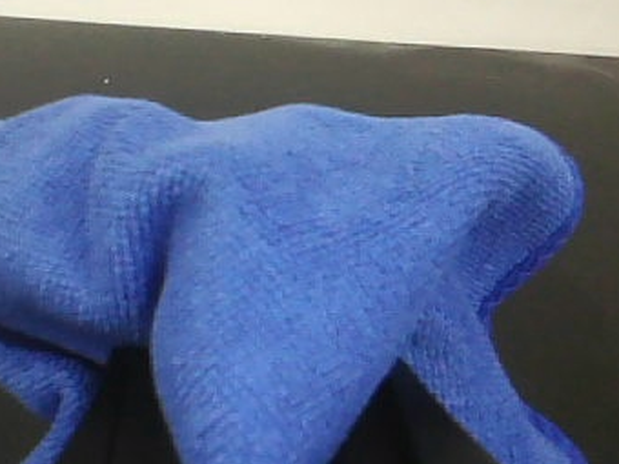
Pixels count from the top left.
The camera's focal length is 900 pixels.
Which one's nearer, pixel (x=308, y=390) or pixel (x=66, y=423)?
Pixel (x=308, y=390).
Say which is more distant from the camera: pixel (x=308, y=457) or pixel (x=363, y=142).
Pixel (x=363, y=142).
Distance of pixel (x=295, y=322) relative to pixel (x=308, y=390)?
~0.8 centimeters.
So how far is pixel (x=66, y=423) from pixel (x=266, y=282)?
~3.5 centimeters.
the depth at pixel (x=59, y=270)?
~10.6 centimeters.
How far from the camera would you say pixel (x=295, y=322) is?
~9.5 centimeters.
